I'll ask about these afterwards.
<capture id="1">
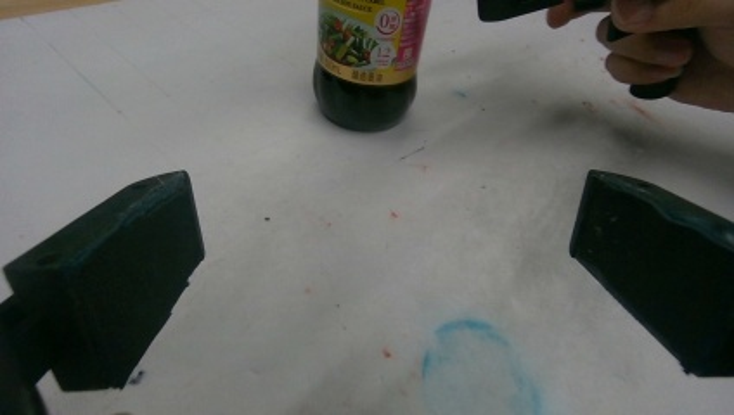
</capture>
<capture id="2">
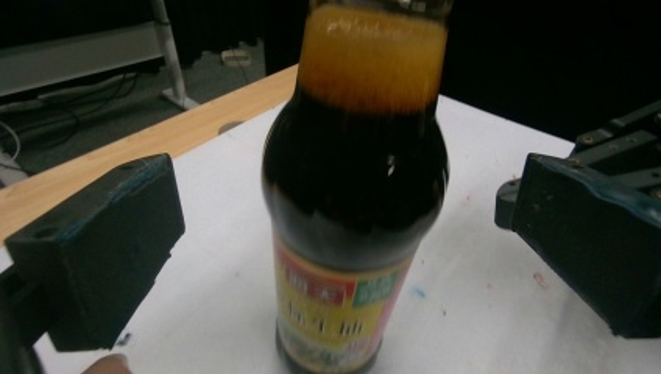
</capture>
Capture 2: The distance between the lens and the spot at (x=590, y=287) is 7.4cm.
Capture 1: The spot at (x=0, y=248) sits 15.4cm from the camera.
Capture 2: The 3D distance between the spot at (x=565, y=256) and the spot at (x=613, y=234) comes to 1.3cm.
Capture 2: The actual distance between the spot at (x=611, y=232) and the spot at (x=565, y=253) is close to 1.2cm.
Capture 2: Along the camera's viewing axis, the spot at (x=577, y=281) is 7.6cm out.
